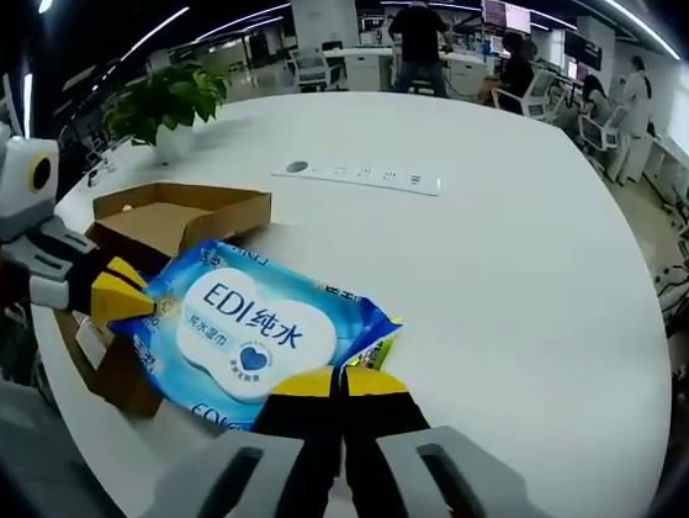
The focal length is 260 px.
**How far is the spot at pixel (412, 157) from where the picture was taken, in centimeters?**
Its depth is about 44.1 centimeters.

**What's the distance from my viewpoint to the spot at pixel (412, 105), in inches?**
That's 26.1 inches.

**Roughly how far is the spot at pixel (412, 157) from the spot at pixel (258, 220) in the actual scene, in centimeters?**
I'd say 30.2 centimeters.

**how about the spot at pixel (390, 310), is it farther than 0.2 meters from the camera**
yes

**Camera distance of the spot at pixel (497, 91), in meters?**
Estimated at 1.626 meters.

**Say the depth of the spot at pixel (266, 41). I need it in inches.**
Looks like 156.0 inches.

